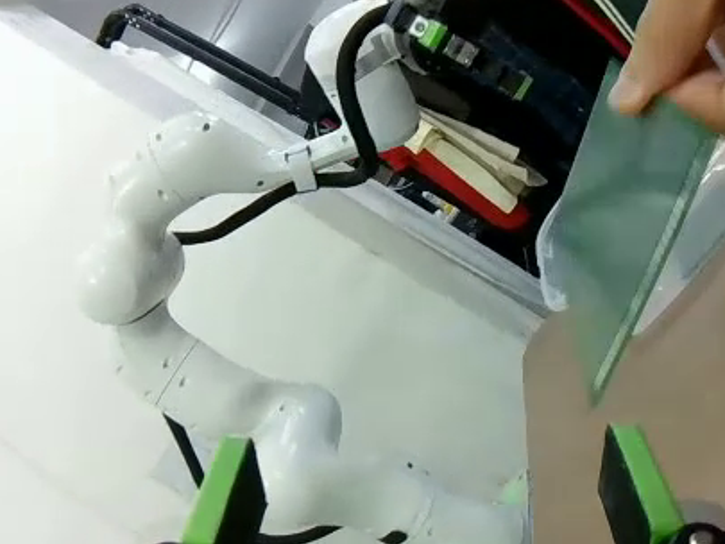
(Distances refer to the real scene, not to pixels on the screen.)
The spot at pixel <85, 226> and the spot at pixel <423, 296> sit about 114 centimetres from each other.
The spot at pixel <86, 142> has a depth from the camera of 190 centimetres.
In this image, the depth of the spot at pixel <85, 226> is roughly 204 centimetres.
Of the spot at pixel <423, 296> and the spot at pixel <25, 296>, the more remote from the camera is the spot at pixel <25, 296>.
The picture puts the spot at pixel <56, 31> at a depth of 195 centimetres.
The z-distance from the camera to the spot at pixel <373, 519> is 83 centimetres.
